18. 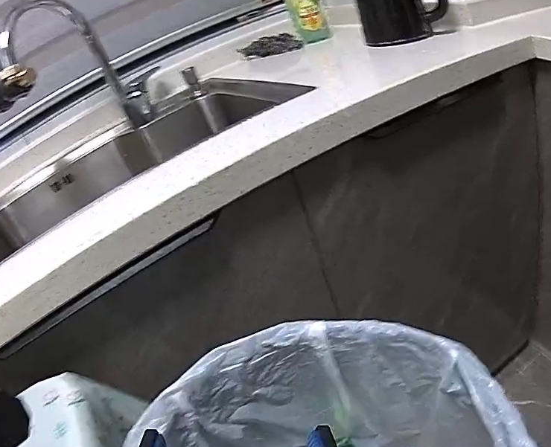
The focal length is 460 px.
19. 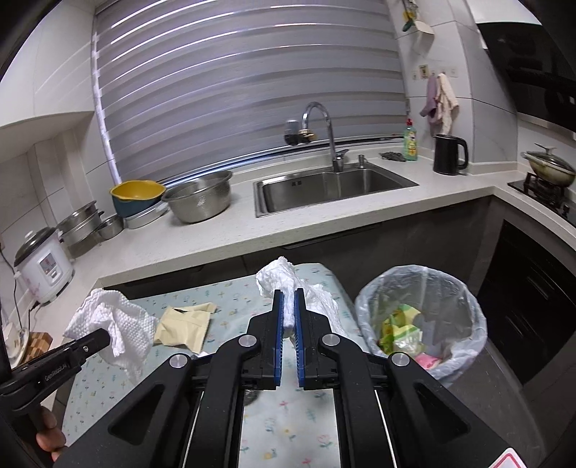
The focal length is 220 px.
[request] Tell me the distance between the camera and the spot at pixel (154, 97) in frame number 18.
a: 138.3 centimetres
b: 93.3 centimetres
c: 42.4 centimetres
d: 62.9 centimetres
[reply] b
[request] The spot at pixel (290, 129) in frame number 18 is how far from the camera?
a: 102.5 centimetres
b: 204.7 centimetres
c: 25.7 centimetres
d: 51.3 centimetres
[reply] d
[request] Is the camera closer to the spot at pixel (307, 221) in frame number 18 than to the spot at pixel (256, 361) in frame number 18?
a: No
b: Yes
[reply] a
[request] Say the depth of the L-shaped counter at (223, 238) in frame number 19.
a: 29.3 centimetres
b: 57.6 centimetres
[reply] b
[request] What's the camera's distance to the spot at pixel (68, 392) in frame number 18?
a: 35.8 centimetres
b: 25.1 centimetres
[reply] a
